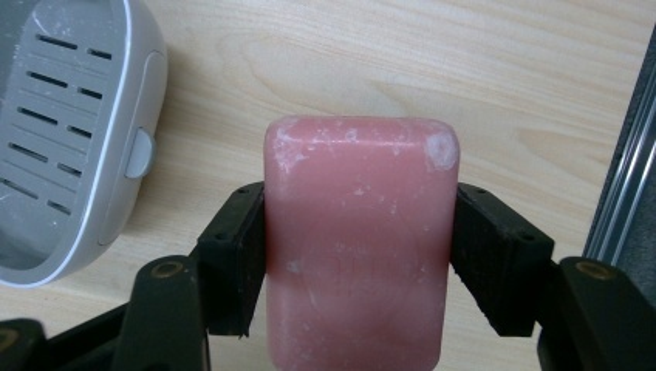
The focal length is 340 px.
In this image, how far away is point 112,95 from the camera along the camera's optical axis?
0.412 feet

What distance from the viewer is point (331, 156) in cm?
8.1

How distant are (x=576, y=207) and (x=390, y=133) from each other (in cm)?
17.0

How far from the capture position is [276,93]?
178 millimetres

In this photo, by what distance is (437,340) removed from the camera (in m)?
0.087

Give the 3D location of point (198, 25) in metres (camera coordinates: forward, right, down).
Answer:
(0.173, -0.067, -0.083)

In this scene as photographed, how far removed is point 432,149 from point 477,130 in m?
0.121

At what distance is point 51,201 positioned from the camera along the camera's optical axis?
5.70 inches

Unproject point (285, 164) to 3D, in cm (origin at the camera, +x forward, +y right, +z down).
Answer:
(8.1, -1.0, -0.5)

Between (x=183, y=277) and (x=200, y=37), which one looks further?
(x=200, y=37)

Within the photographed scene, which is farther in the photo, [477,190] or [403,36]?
[403,36]

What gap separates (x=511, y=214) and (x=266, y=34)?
149mm

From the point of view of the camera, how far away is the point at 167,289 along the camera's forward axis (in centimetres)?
6.0

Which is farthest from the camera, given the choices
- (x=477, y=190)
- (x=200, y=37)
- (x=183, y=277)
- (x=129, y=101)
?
(x=200, y=37)

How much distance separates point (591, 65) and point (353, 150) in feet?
0.598

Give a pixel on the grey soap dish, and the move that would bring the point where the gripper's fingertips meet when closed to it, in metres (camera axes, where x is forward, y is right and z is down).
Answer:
[70,139], offset (0.030, -0.119, -0.026)

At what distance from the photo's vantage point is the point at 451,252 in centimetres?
9.1

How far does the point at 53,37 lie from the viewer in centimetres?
14.2
